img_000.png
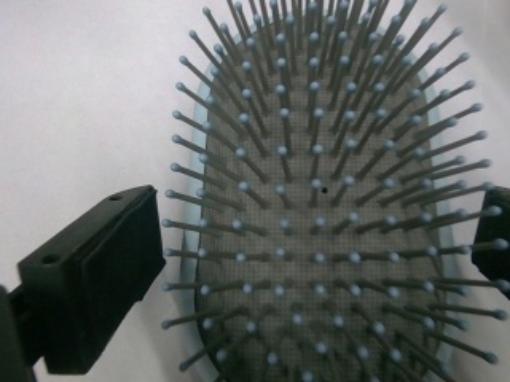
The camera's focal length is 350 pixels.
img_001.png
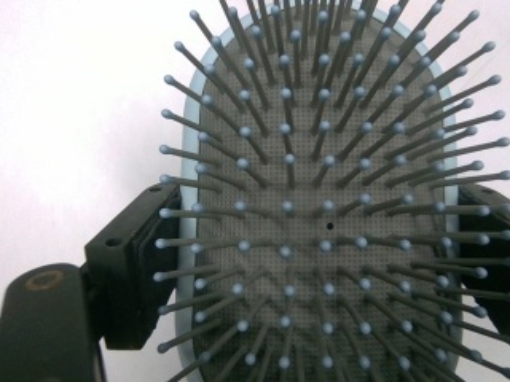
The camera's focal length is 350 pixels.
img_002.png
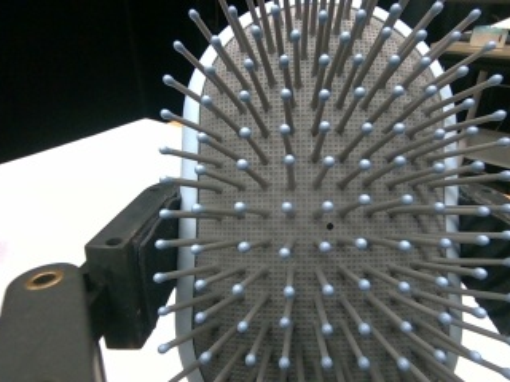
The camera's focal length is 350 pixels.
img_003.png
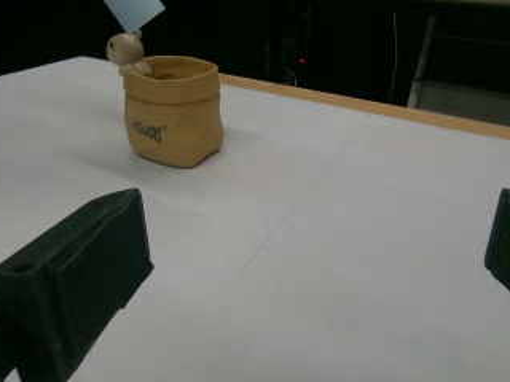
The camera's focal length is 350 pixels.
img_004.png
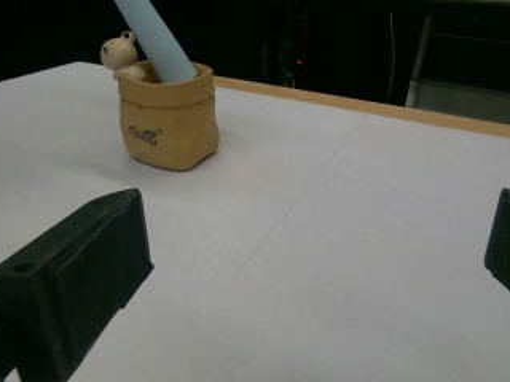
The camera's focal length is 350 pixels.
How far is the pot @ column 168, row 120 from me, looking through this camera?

The depth is 27.8 centimetres.

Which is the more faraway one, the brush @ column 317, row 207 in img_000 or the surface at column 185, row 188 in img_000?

I think the surface at column 185, row 188 in img_000.

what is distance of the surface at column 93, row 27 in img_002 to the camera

It's about 120.8 centimetres away.

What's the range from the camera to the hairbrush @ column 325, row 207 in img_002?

The hairbrush @ column 325, row 207 in img_002 sits about 7.8 centimetres away.

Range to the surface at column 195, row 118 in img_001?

Around 8.5 centimetres.

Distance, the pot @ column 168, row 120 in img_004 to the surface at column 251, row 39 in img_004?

About 140.1 centimetres apart.

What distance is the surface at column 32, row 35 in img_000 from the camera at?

Approximately 13.1 centimetres.

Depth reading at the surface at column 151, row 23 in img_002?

Its depth is about 134.9 centimetres.

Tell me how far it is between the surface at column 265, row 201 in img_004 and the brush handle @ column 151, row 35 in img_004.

Just about 15.6 centimetres.

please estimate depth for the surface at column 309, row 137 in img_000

That's 8.3 centimetres.

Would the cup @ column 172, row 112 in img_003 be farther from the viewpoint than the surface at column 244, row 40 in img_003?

nope

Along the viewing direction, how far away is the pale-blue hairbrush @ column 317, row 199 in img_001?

8.2 centimetres or so.

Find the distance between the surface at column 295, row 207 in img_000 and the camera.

Estimated at 8.0 centimetres.

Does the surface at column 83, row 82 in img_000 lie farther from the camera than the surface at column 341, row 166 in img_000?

yep

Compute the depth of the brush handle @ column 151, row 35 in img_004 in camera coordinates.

Roughly 27.6 centimetres.

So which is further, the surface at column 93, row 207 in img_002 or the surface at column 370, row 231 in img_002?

The surface at column 93, row 207 in img_002, I'd say.

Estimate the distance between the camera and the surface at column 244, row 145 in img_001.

The surface at column 244, row 145 in img_001 sits about 8.4 centimetres away.

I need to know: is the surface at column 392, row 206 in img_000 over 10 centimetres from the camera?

nope

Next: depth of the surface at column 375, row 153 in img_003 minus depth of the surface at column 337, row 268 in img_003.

Around 11.5 centimetres deeper.

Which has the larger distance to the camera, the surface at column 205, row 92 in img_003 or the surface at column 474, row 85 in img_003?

Farther: the surface at column 474, row 85 in img_003

